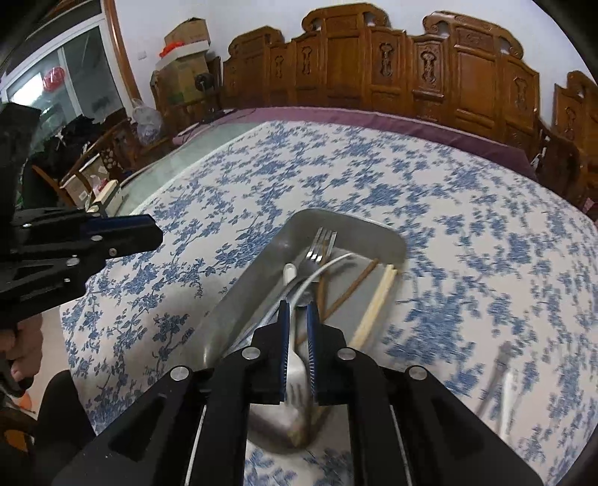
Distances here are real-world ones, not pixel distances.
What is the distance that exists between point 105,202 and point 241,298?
530mm

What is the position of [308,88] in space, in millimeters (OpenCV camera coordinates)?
(63, -983, 1131)

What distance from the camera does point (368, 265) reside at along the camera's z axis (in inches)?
9.59

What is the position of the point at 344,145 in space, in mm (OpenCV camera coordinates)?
(103, -237, 464)

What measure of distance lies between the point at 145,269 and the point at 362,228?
321 mm

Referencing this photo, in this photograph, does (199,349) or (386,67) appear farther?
(386,67)

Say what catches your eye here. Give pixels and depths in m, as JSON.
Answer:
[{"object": "counter", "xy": [467, 231], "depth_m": 0.252}, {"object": "steel tray", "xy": [239, 299], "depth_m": 0.203}, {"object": "metal fork", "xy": [317, 249], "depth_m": 0.266}, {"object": "white plastic fork", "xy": [295, 368], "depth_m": 0.164}]

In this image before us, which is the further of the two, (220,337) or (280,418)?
(220,337)

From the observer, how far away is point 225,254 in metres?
0.29

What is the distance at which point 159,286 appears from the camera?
0.912 ft

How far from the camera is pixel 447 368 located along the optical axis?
0.15 meters

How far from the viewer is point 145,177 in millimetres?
597

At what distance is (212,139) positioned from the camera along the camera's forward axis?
68.0 centimetres

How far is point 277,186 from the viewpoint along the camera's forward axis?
38.5 cm

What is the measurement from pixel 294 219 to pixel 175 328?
0.605 feet

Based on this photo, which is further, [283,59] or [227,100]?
[227,100]

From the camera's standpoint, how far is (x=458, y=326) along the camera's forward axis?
0.584ft

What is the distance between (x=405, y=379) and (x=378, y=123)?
1.03 m
